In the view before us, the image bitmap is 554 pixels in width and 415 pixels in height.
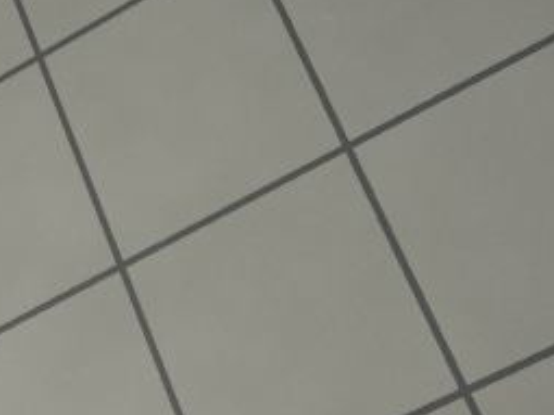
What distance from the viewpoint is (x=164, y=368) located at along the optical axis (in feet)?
0.473

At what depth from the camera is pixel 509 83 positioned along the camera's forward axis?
13.8cm

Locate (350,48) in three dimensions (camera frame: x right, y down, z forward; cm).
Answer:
(1.2, -2.5, 14.7)

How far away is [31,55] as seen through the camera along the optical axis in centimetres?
16.5

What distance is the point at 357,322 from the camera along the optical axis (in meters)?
0.137

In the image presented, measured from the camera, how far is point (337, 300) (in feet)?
0.454

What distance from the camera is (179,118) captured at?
15.3 centimetres

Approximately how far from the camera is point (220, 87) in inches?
5.99

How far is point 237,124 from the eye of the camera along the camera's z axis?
5.90 inches

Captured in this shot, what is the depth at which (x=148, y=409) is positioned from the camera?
0.143 metres

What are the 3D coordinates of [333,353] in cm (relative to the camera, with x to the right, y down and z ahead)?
(0.8, 2.2, 13.7)
